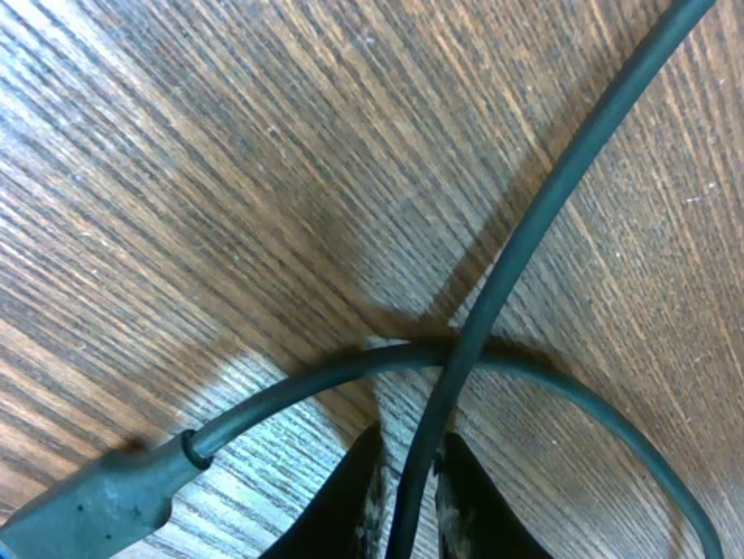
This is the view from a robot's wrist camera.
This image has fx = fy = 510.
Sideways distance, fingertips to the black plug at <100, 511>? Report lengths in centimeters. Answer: I'd say 5.1 cm to the left.
